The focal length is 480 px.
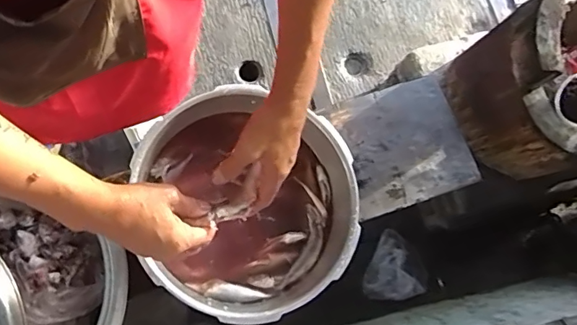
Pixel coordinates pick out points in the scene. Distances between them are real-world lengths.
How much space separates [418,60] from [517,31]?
0.897 feet

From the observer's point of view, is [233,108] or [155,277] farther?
[233,108]

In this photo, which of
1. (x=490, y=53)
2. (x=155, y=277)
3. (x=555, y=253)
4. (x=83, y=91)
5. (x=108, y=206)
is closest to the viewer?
(x=108, y=206)

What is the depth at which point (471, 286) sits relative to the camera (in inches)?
49.81

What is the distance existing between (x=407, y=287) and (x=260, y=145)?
0.897 meters

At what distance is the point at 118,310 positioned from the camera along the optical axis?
59.7 centimetres

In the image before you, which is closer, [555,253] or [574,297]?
[574,297]

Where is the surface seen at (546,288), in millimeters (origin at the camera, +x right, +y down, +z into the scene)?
(543, 267, 1174)

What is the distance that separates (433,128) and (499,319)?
0.421 meters

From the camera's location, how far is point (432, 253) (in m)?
1.341

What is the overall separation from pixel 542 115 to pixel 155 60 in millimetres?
679

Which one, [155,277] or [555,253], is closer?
[155,277]

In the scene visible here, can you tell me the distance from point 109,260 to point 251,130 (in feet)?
0.946

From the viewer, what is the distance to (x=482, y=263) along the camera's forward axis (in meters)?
1.300

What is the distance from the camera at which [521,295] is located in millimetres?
1167

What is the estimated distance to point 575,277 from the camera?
119.4cm

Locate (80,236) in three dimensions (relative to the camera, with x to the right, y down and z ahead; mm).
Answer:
(-296, 106, 645)

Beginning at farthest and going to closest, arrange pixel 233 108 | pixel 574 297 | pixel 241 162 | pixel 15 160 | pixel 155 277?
pixel 574 297, pixel 233 108, pixel 155 277, pixel 241 162, pixel 15 160

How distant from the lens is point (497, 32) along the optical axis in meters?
0.962

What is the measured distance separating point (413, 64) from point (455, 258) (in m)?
0.510

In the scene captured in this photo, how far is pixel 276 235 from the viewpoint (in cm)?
71.6

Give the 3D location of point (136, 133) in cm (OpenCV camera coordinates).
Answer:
(-37.5, -7.0, 112.2)

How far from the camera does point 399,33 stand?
1.387 metres
